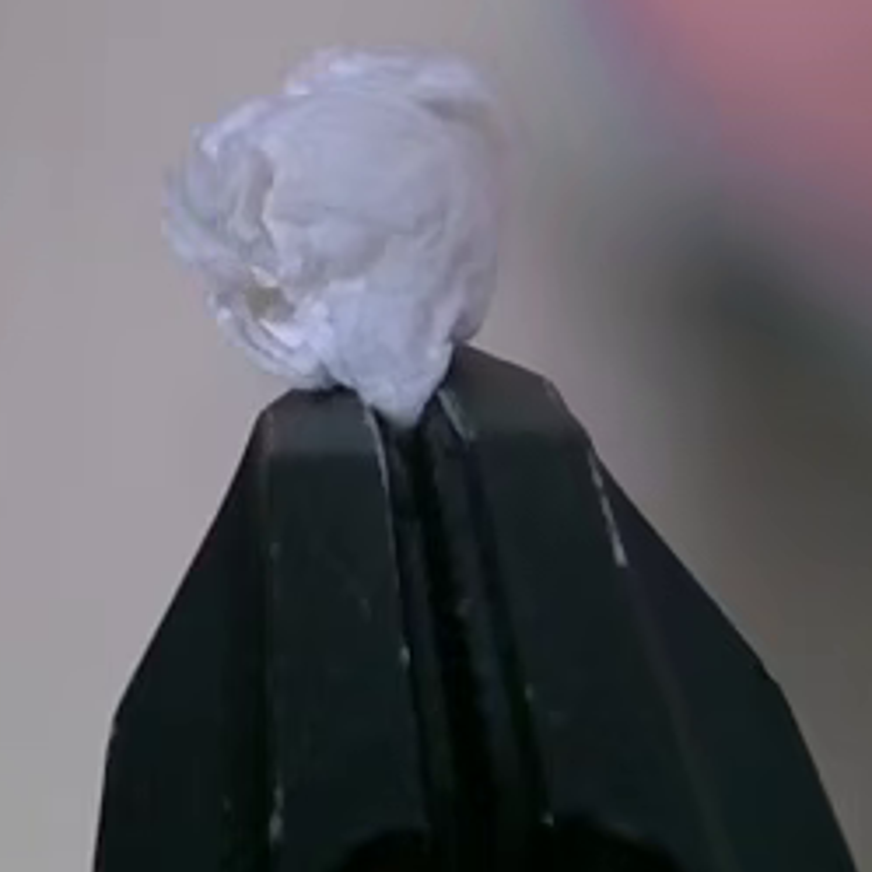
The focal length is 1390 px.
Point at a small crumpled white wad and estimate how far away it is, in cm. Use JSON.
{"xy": [344, 218], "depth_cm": 9.2}
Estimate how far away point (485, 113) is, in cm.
10.1
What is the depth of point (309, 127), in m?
0.096
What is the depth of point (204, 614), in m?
0.070
